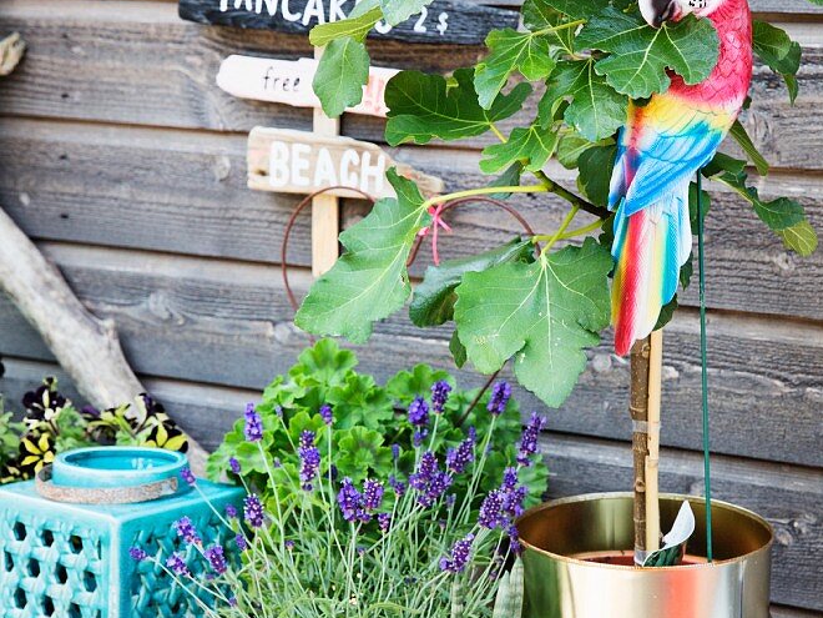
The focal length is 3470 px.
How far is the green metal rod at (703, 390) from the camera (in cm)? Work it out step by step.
Edge pixels: (698, 174), (708, 561)
Actual span ≈ 31.6 cm
Span in the image = √((708 − 698)² + (561 − 174)²) = 387 px
Depth = focal length × actual span ÷ span in the image = 3470 × 31.6 ÷ 387 = 283.3 cm
